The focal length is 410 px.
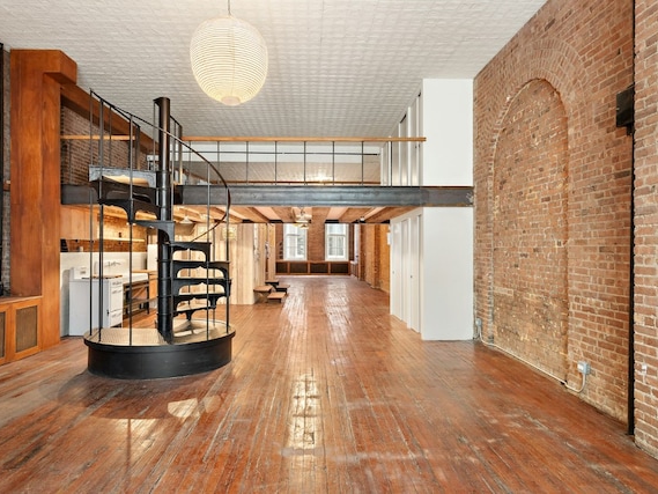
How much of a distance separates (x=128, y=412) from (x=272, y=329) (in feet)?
12.7

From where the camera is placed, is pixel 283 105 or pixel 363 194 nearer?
pixel 363 194

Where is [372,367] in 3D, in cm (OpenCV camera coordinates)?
(53, 146, 502)

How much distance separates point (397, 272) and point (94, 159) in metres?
6.52

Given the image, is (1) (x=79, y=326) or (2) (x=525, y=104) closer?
(2) (x=525, y=104)

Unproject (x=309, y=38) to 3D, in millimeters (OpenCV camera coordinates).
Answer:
(-255, -2695, 5363)

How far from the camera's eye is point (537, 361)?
4.87 metres

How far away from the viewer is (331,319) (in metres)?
8.42

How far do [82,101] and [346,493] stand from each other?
7282mm

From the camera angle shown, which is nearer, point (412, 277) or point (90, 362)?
point (90, 362)

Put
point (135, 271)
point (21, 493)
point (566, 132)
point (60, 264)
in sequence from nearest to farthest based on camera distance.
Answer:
point (21, 493) < point (566, 132) < point (60, 264) < point (135, 271)

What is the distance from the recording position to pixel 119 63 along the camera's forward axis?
6.04m

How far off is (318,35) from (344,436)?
466 cm

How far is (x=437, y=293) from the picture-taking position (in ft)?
21.3

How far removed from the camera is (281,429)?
10.8 ft

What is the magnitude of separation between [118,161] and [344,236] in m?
14.3

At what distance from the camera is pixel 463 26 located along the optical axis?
5050mm

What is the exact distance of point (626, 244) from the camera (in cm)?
343

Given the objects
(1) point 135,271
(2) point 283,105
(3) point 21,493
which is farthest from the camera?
(1) point 135,271

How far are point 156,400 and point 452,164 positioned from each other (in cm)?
528

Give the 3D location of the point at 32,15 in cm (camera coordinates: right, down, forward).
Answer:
(-351, -275, 490)

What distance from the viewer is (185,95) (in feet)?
23.9

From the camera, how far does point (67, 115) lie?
7.38m
